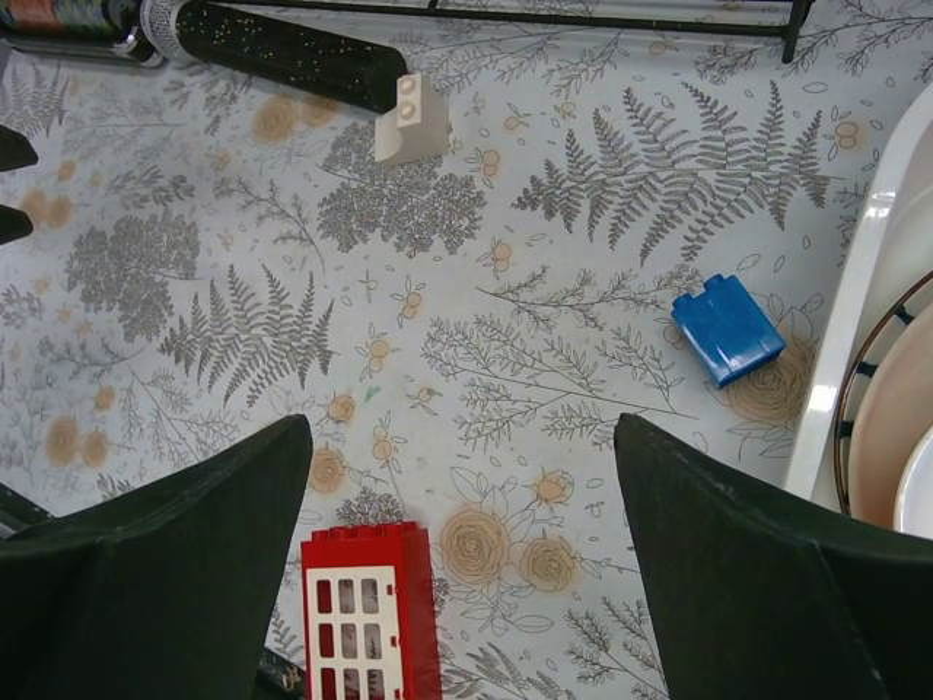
Question: A horizontal scan of the image sees the blue brick @ (725, 330) before the red brick @ (366, 613). At which edge, right or left, does the scan finish?
Answer: left

Question: To shift a digital zoom from framing the red brick @ (366, 613) to framing the blue brick @ (725, 330), which horizontal direction must the view pan in the image, right or left?
Answer: right

